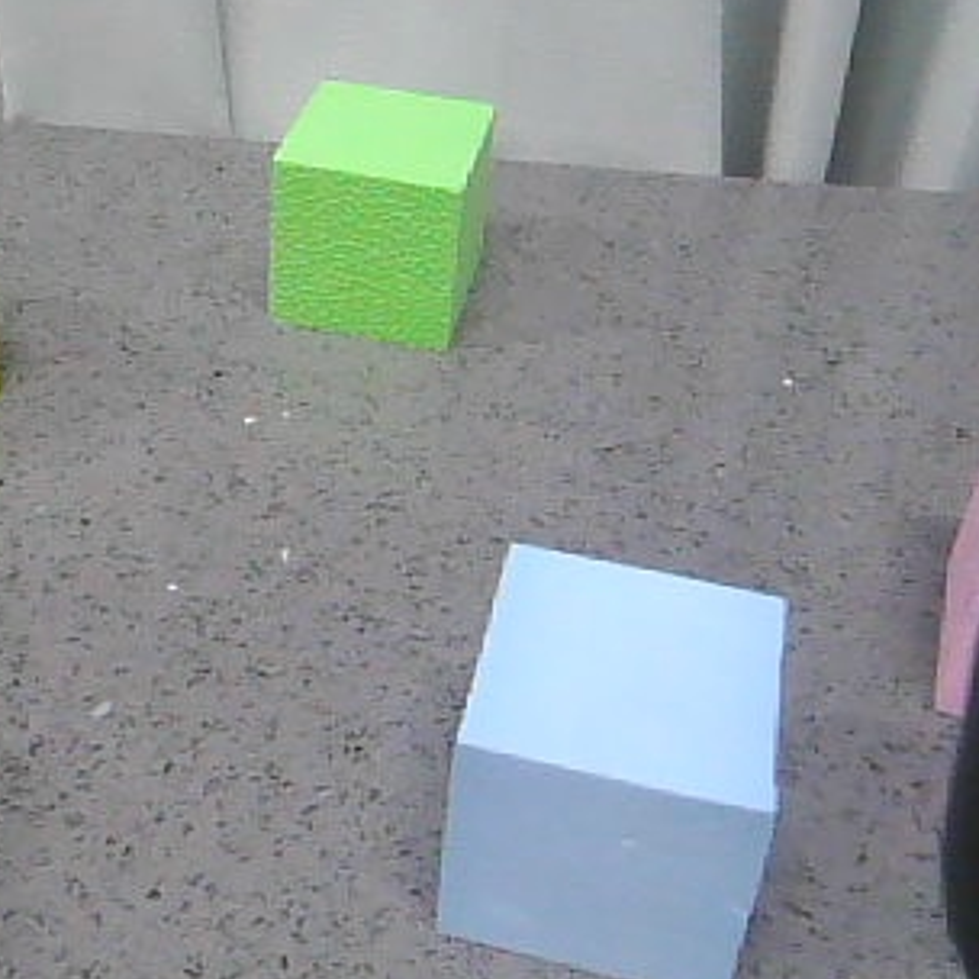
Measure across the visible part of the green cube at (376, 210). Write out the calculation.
Physical span ≈ 8.2 cm
Edges: (358, 334), (395, 92)
Span in the image = √((395 - 358)² + (334 - 92)²) = 245 px
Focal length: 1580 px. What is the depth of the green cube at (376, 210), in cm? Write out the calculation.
Depth = focal length × physical span / span in the image = 1580 × 8.2 / 245 = 52.9 cm
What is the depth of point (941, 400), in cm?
51.2
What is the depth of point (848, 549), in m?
0.45
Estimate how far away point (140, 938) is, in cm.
33.0
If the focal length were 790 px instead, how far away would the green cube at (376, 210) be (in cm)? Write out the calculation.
Depth = focal length × physical span / span in the image = 790 × 8.2 / 245 = 26.4 cm
